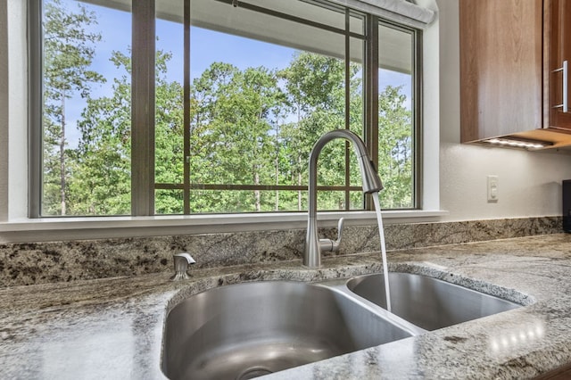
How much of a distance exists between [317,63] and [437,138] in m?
0.65

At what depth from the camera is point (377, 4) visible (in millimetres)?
1213

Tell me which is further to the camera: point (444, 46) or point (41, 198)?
point (444, 46)

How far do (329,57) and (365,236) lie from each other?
813 mm

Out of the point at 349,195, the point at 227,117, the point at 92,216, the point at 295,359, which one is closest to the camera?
the point at 295,359

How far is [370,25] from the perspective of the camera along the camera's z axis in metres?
1.36

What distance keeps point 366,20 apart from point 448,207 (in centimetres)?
96

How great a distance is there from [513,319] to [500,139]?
114 centimetres

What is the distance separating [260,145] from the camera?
117 cm

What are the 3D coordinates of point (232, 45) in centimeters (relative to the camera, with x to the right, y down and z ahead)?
(-21, -57, 113)

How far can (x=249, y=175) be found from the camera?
1138 mm

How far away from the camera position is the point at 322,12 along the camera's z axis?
4.26 feet

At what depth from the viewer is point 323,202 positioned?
126cm

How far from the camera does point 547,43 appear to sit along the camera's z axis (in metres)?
1.10

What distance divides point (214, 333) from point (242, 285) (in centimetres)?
14

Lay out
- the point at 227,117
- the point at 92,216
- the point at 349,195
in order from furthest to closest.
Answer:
the point at 349,195
the point at 227,117
the point at 92,216

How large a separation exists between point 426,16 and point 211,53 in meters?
0.99

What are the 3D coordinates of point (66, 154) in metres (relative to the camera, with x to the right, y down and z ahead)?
(-0.68, -0.11, 0.90)

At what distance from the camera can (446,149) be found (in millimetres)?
1339

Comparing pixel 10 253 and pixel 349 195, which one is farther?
pixel 349 195

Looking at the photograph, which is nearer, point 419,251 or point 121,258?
point 121,258

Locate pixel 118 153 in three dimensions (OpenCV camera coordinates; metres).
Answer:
(-0.55, -0.12, 0.94)

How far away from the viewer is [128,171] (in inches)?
37.5
